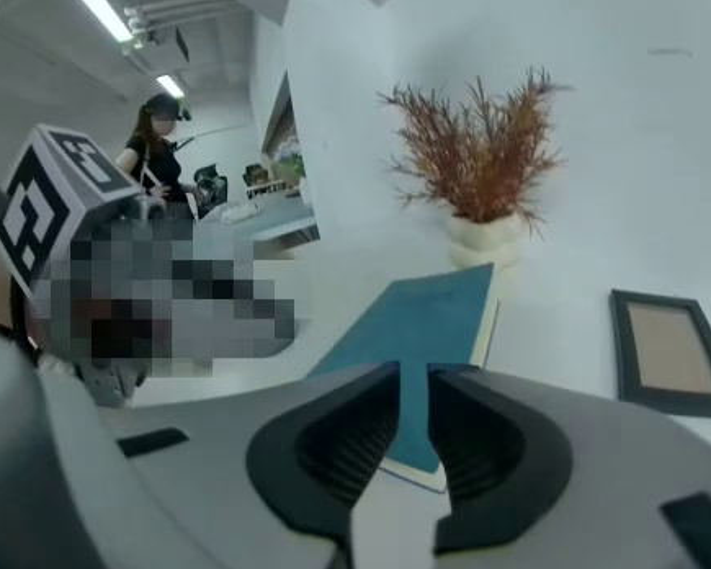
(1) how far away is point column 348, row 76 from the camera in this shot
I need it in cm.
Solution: approximately 47.0 centimetres
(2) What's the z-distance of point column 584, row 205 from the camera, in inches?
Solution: approximately 9.0 inches
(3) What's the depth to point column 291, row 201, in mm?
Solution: approximately 1349 millimetres
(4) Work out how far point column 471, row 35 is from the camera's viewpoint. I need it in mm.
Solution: approximately 250 millimetres
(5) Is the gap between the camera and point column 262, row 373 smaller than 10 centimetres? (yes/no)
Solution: no
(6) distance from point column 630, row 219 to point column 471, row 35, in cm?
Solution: approximately 38.2 centimetres
